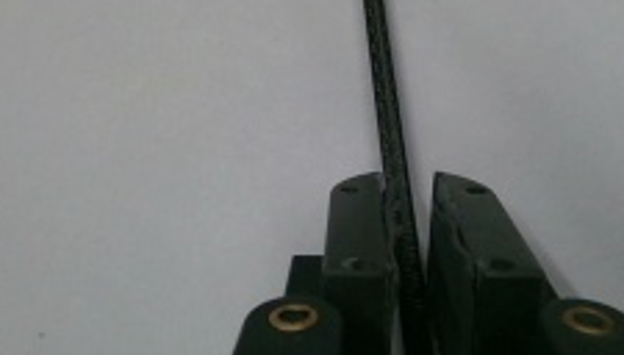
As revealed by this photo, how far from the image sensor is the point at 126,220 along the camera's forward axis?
0.414 ft

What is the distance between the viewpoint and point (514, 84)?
0.413 ft

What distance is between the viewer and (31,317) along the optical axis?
0.121m

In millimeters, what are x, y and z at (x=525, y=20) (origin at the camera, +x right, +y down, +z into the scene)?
(48, -35, 132)

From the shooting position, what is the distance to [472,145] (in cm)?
12.1

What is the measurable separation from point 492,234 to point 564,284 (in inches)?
1.58

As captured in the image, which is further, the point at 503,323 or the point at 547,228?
the point at 547,228

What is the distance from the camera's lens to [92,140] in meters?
0.136

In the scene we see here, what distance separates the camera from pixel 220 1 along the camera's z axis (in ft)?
0.480

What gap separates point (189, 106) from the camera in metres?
0.135

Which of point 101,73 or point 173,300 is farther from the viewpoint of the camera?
point 101,73

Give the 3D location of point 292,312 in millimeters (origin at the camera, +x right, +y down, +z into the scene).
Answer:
(-2, 15, 68)

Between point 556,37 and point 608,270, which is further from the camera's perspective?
point 556,37

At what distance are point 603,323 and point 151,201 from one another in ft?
0.300

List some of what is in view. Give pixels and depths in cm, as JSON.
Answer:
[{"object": "stick", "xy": [370, 12], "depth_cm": 13.8}]

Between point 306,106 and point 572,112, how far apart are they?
0.056m

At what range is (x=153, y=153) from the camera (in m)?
0.132
